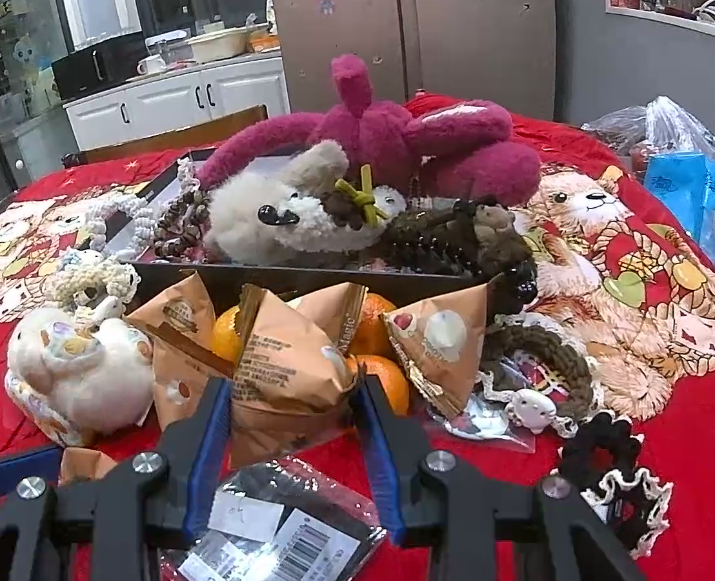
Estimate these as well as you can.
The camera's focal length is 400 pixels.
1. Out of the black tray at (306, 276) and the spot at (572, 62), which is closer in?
the black tray at (306, 276)
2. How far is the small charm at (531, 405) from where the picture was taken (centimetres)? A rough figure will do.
approximately 16 centimeters
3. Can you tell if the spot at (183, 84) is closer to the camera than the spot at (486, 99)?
no
